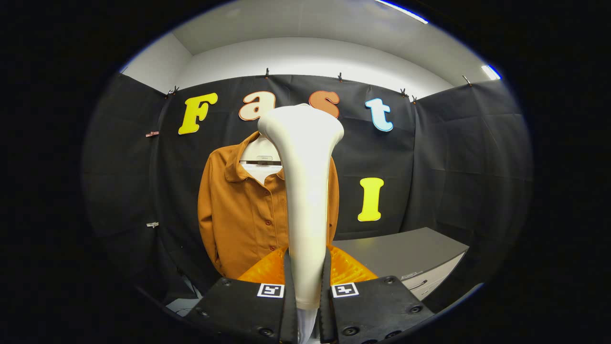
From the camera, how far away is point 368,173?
2.897 ft

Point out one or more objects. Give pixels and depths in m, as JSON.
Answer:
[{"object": "grey cabinet", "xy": [410, 260], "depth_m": 0.340}, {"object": "brown button-up shirt", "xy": [243, 215], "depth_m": 0.400}, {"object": "white garment steamer", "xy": [305, 191], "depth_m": 0.110}]

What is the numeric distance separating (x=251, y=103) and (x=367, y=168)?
0.82 meters

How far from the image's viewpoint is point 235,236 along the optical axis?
0.39m

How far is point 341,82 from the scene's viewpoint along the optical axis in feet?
2.82

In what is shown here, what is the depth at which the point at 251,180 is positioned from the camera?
0.40 meters

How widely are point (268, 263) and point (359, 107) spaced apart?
3.328 ft

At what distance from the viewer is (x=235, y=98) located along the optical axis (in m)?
0.78

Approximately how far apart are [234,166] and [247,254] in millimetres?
298

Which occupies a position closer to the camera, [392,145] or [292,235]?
[292,235]

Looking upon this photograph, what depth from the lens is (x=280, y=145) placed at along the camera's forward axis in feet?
0.39

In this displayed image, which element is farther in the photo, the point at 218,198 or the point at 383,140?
the point at 383,140

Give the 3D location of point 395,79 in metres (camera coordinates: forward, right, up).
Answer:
(0.931, 0.752, 0.995)

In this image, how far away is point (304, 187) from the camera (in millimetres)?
110

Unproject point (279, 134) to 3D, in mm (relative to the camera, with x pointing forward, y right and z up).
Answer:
(117, -24, 39)

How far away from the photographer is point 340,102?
33.18 inches

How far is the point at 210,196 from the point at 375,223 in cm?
92.0

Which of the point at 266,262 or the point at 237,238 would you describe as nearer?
the point at 266,262
